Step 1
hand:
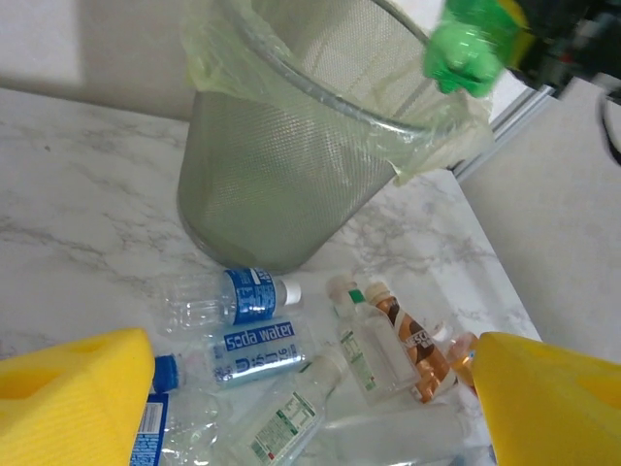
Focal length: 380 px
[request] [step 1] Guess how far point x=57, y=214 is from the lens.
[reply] 16.5 inches
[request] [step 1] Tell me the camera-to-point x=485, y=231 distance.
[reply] 34.1 inches
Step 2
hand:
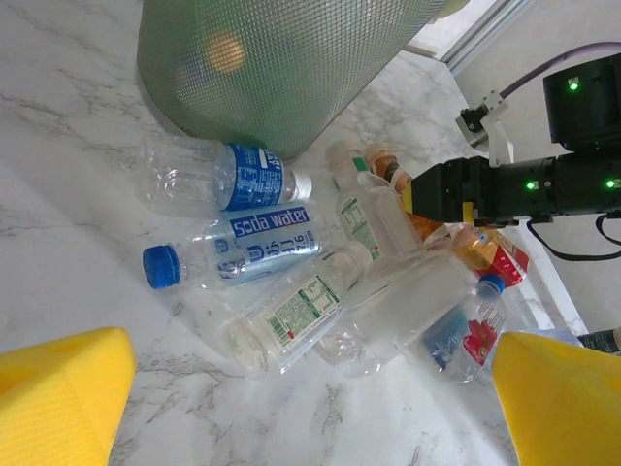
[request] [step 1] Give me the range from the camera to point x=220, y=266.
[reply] 18.7 inches
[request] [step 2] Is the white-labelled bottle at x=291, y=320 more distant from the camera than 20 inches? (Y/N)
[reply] N
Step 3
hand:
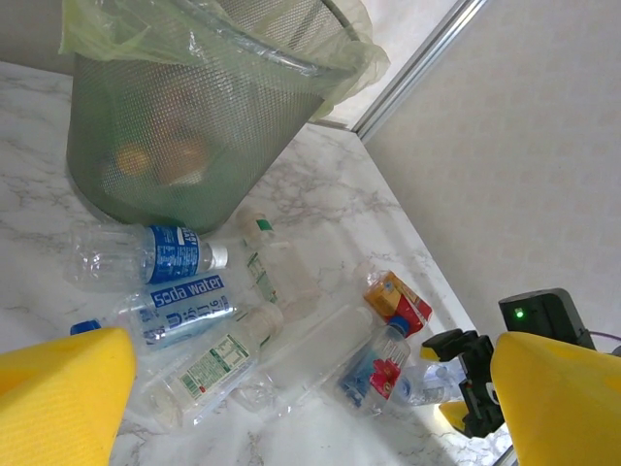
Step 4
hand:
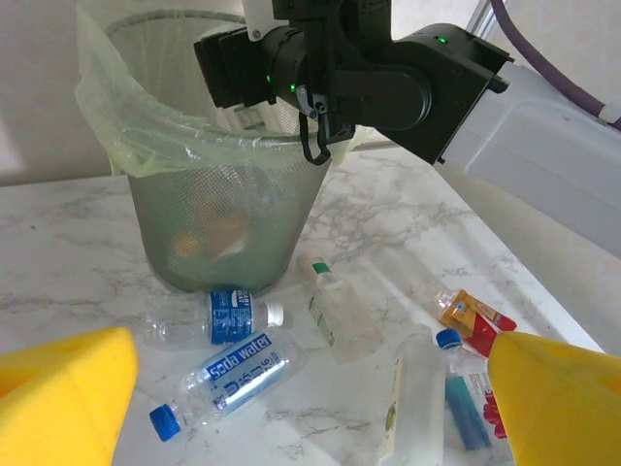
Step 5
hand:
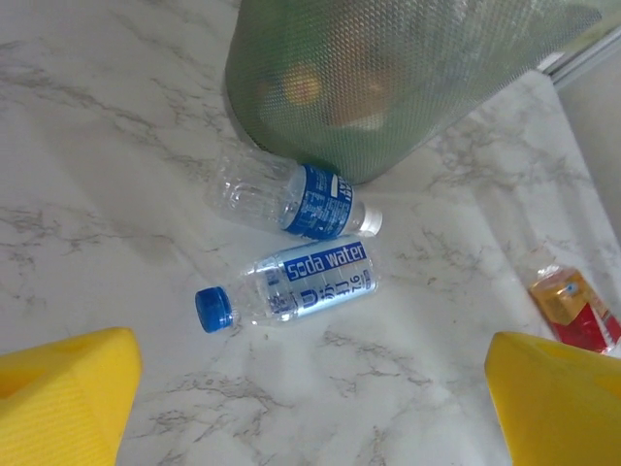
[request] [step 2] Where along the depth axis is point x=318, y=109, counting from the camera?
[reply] 14.0 inches
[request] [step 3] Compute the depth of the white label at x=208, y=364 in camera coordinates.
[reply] 13.6 inches
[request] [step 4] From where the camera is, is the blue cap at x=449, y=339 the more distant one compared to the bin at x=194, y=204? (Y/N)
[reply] Y
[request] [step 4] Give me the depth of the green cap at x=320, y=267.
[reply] 21.4 inches
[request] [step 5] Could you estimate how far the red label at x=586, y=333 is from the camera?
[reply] 17.0 inches
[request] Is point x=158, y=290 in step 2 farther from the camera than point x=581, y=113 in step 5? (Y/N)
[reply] N
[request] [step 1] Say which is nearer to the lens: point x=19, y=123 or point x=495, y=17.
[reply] point x=495, y=17
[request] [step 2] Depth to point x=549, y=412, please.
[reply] 2.9 inches
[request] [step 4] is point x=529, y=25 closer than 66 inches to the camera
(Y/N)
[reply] Y
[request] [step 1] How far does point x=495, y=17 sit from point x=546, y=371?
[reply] 10.5 inches
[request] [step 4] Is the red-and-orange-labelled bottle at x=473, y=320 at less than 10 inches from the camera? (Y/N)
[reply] N
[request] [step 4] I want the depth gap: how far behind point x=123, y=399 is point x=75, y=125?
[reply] 18.4 inches
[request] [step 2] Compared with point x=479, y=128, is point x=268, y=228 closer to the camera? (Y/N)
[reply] Y
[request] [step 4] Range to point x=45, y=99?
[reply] 20.2 inches
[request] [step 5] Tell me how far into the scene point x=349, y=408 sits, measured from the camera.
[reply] 13.0 inches
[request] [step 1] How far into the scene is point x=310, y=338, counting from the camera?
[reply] 18.5 inches
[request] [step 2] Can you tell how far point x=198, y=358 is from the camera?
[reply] 11.9 inches
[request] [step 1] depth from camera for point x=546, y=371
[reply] 2.8 inches
